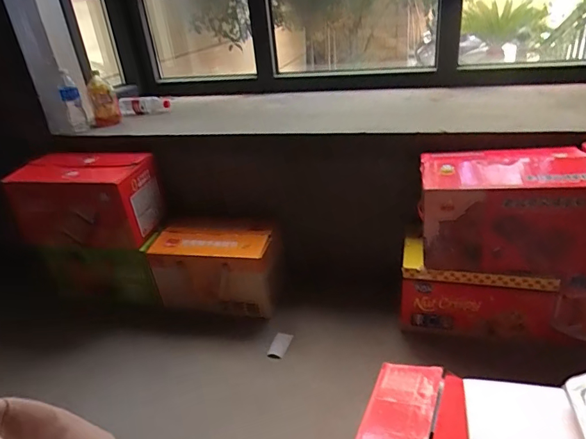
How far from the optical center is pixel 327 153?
4.759 ft

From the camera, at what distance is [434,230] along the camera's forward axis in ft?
3.79

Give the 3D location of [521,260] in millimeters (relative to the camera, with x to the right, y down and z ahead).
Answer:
(607, 110, 1121)

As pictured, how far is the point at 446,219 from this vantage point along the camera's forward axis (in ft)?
3.70

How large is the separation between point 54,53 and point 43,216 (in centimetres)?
55.2

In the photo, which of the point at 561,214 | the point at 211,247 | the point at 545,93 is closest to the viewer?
the point at 561,214

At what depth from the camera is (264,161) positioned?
59.30 inches

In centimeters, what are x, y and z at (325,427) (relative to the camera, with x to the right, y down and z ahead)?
(8.2, 52.7, 109.0)

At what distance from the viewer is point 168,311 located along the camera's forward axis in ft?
4.83

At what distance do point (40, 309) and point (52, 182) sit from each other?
0.51 metres

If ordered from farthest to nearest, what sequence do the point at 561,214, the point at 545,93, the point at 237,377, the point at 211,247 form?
the point at 545,93
the point at 211,247
the point at 237,377
the point at 561,214

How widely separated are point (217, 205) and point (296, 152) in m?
0.36

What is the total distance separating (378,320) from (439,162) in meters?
0.51

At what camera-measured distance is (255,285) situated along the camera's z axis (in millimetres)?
1379

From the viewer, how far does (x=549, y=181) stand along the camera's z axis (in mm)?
1055

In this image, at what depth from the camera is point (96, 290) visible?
58.91 inches

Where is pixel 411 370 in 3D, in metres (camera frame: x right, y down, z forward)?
(0.248, 0.316, 0.890)

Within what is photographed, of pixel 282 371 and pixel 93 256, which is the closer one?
pixel 282 371

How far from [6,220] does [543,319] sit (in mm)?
1698

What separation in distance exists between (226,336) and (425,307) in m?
0.61

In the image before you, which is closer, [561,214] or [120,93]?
[561,214]

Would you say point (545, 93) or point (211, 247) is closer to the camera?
point (211, 247)

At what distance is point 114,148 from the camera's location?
1501 mm
